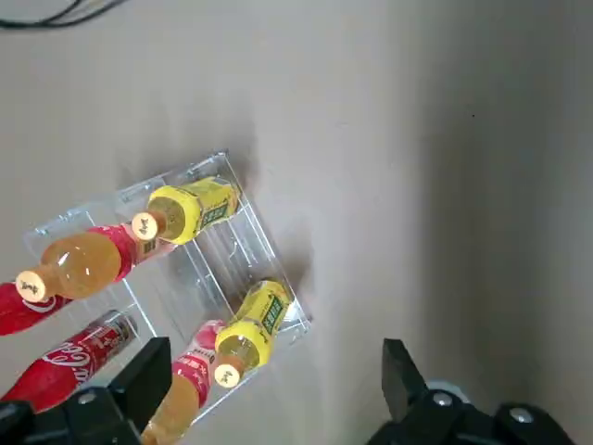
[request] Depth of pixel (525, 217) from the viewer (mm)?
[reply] 508 millimeters
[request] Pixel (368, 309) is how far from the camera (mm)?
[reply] 576 millimeters
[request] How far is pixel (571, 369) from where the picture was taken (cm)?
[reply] 54.4 centimeters
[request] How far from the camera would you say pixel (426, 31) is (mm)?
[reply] 478 millimeters
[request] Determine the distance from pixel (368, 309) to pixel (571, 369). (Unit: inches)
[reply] 12.5 inches
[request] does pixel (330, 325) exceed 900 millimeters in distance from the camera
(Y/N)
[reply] N
